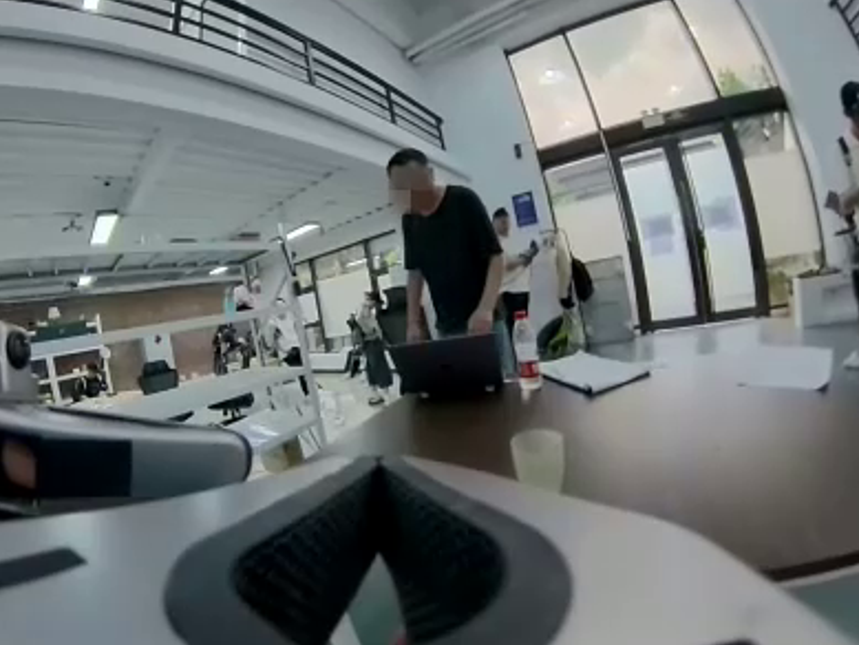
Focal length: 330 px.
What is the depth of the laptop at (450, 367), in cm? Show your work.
Real size: about 27.8 cm
Opposite edges: (401, 374), (499, 362)
Size in pixels = sqrt((499 - 401)^2 + (374 - 362)^2) = 99 px
Distance from the camera = focal length * real size / size in pixels = 330 * 27.8 / 99 = 92.7 cm
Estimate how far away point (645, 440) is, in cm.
47.1
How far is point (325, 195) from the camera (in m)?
4.056
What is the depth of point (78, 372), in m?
3.931
